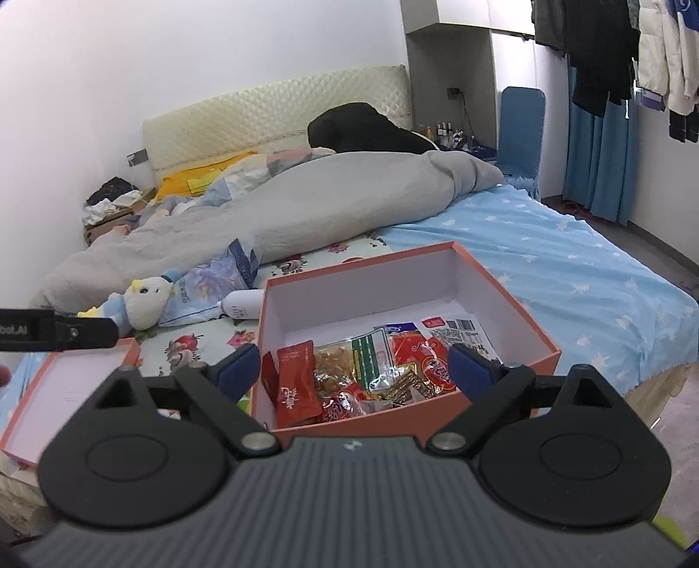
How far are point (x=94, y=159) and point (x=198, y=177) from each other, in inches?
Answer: Somewhere around 39.7in.
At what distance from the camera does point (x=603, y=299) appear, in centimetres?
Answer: It's about 49.1cm away.
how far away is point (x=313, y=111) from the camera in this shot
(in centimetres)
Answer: Point (x=313, y=111) sits about 189.7cm away.
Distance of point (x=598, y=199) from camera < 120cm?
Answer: no
